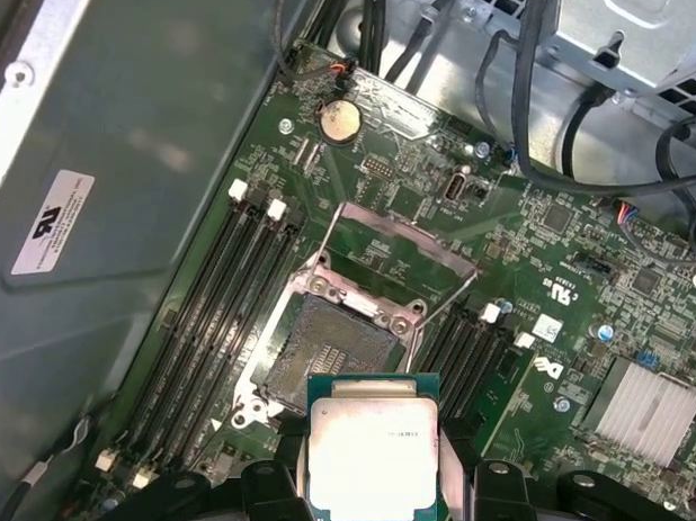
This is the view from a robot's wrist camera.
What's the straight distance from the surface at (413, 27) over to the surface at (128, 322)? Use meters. Around 0.214 meters
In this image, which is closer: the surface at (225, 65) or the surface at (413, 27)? The surface at (225, 65)
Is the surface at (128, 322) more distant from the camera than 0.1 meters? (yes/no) Yes
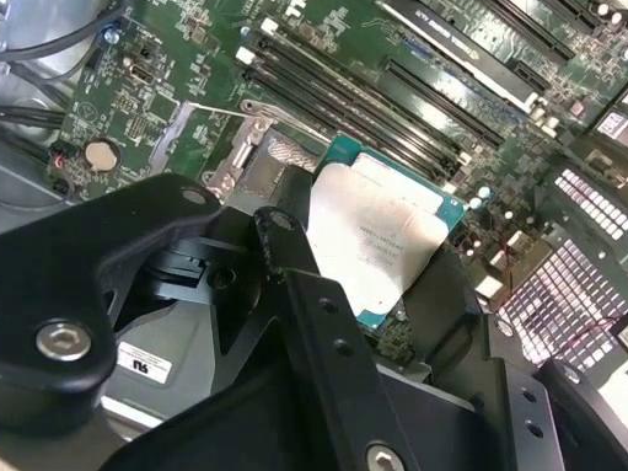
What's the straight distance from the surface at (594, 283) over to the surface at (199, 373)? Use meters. Around 0.231 meters
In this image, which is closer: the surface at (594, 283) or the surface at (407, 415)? The surface at (407, 415)
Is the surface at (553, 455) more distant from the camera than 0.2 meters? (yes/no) No
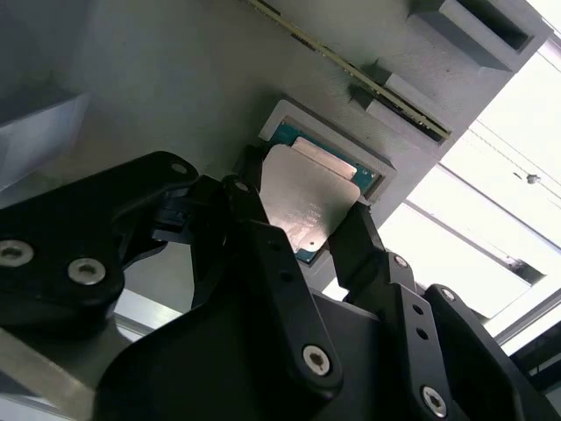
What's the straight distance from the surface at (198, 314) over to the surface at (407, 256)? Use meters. Around 0.144 meters
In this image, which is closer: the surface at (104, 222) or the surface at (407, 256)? The surface at (104, 222)
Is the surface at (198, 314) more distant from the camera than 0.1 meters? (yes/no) No
